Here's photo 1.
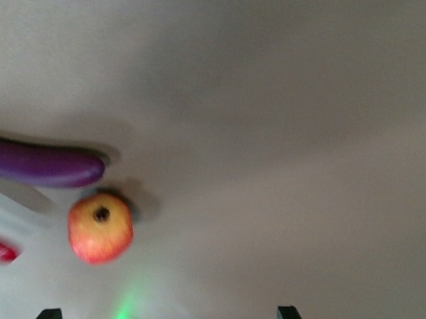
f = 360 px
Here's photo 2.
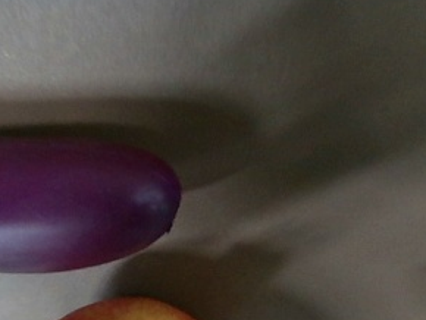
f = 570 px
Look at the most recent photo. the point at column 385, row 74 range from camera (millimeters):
134
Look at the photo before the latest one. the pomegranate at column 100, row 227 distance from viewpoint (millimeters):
368
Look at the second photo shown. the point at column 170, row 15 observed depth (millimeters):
138
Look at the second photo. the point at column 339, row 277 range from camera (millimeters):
175
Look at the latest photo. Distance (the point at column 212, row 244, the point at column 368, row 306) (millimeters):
53
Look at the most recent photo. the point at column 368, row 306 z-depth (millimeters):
180
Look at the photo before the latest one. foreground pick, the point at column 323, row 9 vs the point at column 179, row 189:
point at column 323, row 9
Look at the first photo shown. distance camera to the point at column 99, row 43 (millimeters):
266
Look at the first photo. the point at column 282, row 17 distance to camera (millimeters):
226
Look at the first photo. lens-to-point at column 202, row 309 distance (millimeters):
620
